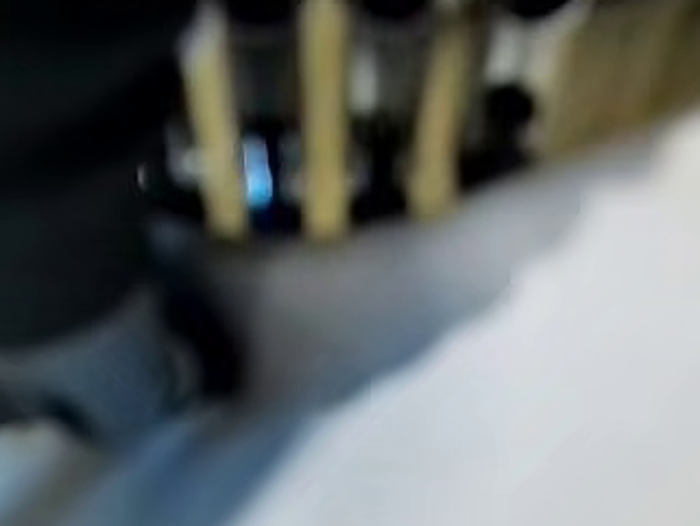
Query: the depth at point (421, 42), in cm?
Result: Looks like 9.1 cm.
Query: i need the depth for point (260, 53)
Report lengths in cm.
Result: Around 9.1 cm.
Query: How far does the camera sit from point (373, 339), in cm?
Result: The camera is 10.7 cm from point (373, 339).
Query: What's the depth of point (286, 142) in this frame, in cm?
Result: I'd say 10.2 cm.
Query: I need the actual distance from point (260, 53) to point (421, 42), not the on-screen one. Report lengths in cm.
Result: Close to 2.1 cm.
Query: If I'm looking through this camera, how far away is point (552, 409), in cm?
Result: Its depth is about 9.8 cm.
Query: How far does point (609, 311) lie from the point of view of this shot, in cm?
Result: It's roughly 10.4 cm from the lens.
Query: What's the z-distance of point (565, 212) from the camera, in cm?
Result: 11.0 cm.
